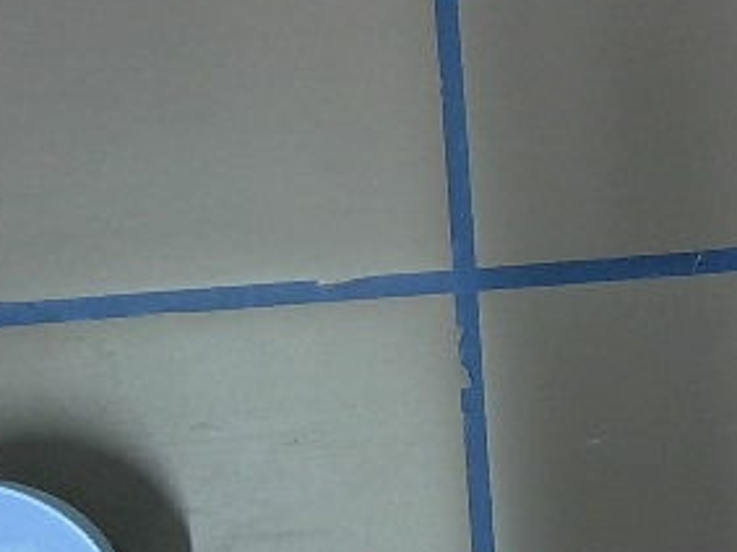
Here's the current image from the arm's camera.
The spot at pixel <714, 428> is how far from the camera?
The spot at pixel <714, 428> sits about 20.3 in away.
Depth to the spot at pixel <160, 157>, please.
Approximately 20.6 in.
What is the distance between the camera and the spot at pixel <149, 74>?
Estimated at 20.5 in.
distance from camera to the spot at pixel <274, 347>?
It's roughly 20.7 in from the lens.
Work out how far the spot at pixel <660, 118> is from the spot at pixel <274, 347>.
Roughly 7.6 in in a straight line.
